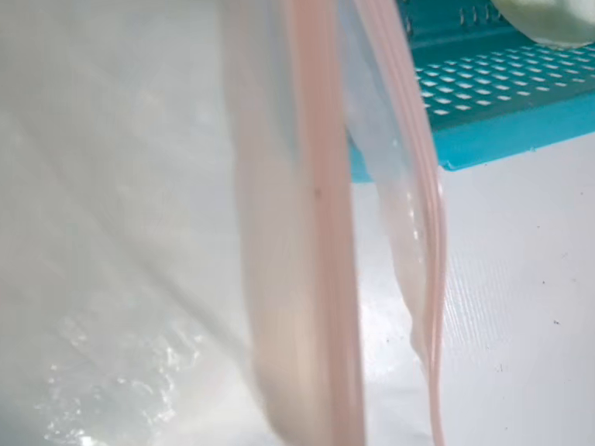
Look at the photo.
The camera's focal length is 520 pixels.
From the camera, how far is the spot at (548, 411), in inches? about 14.1 inches
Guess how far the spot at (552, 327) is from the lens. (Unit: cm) about 34.9 centimetres
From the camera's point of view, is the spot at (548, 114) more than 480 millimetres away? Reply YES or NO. NO
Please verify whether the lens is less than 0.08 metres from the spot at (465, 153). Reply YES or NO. NO
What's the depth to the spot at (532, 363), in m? about 0.348 metres
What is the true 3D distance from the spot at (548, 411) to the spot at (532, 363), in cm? about 4.3 centimetres
